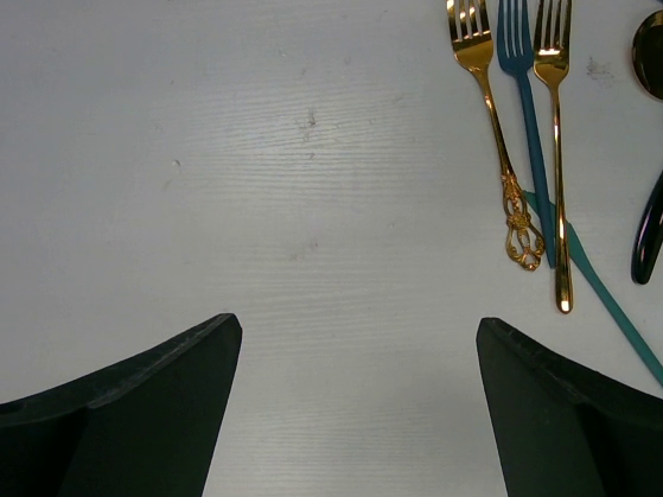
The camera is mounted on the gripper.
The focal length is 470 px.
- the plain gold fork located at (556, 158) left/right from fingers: 0.125 m right.
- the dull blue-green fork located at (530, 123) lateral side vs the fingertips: Right.
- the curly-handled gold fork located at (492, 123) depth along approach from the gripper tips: 0.190 m.
